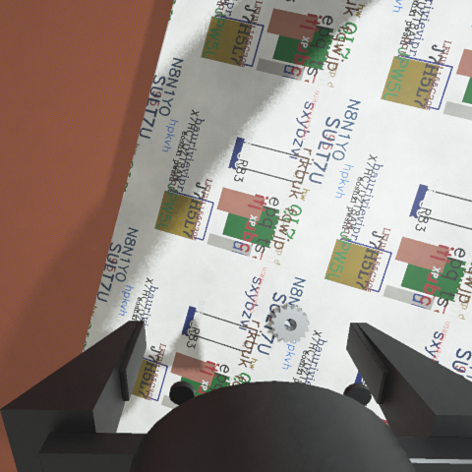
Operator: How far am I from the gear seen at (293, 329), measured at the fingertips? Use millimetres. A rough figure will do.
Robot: 190 mm
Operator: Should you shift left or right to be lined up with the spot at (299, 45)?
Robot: Right
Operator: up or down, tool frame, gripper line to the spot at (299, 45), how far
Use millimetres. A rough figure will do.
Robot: Up by 137 mm
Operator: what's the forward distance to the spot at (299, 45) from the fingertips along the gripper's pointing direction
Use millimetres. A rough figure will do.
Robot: 231 mm
